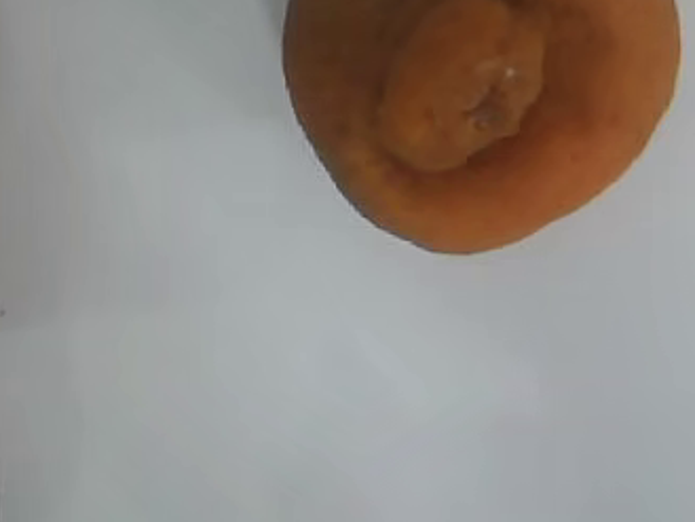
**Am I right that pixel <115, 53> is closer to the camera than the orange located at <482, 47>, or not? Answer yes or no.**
no

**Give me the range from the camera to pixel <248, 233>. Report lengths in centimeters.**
27.6 centimeters

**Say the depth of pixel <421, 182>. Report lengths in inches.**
8.4 inches

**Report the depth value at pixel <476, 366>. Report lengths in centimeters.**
27.6 centimeters

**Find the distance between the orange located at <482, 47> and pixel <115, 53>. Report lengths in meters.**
0.115 meters

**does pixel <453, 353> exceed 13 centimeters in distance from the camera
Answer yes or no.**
yes

